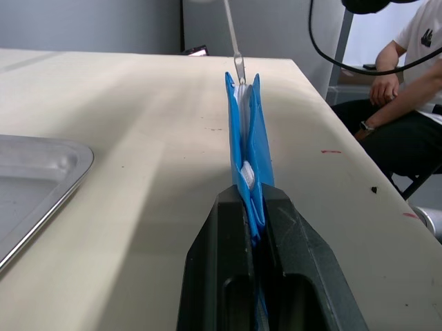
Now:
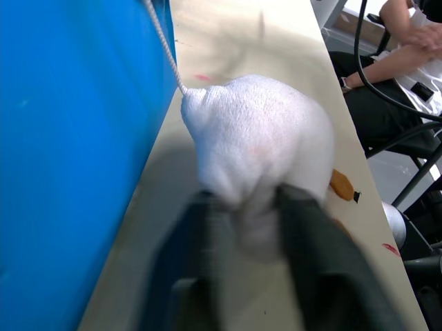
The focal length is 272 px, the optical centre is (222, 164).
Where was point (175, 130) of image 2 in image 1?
hidden
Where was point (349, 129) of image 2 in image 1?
[361, 149]
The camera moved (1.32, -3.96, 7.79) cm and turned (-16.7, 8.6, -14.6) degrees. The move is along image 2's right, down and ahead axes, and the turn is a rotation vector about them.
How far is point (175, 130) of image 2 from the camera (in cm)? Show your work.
Match in image 1: hidden, so can't triangulate
Estimated depth ≈ 14.9 cm
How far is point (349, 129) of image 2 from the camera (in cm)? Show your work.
Match in image 1: (361, 149)
Lens distortion: small
Without the rotation = (361, 149) rotated by (16.7, -8.6, 14.6) degrees = (327, 101)
Shift in y = 101 - 129 = -28 px
Pixels from centre = 101 - 164 = -63 px
Depth = (focal length * move down - pixels from centre * move ahead) / shift = (272 * (-3.96) - (-63) * 7.79) / (-28) = (-1077.12 - (-490.77)) / (-28) = -586.35 / (-28) = 20.9 cm
